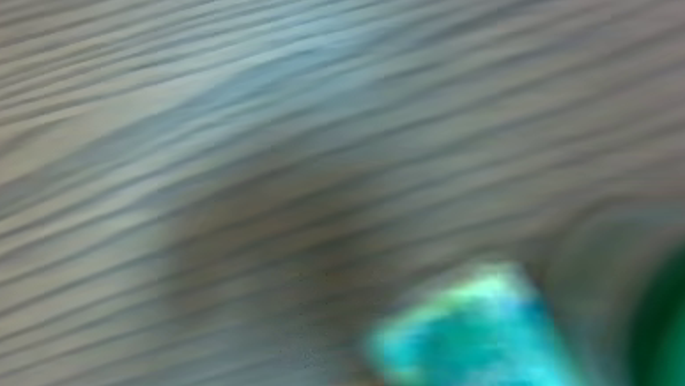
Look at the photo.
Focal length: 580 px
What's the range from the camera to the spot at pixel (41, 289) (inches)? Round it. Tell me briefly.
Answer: Seen from the camera, the spot at pixel (41, 289) lies at a depth of 8 inches.
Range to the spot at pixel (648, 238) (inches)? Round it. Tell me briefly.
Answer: The spot at pixel (648, 238) lies at roughly 7 inches from the camera.
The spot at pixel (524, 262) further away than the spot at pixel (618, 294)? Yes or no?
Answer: Yes
